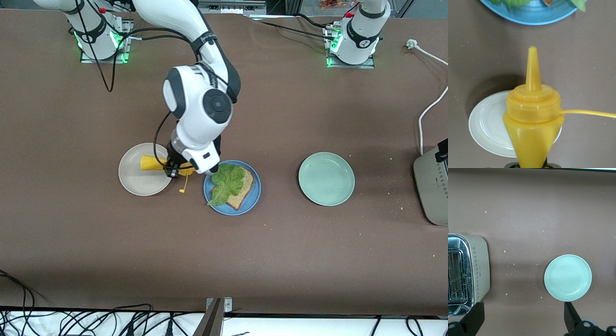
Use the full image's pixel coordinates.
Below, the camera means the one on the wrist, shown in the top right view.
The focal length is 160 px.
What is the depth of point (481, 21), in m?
0.253
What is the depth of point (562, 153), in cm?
45.0
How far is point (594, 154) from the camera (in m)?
0.467
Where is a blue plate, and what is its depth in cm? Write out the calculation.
Position in the image: (533, 16)
Edges: (494, 12), (573, 12)
Size in pixels = 573 - 494 = 79 px
Real size ~ 11.7 cm
Distance from the camera = focal length * real size / size in pixels = 160 * 11.7 / 79 = 23.7 cm
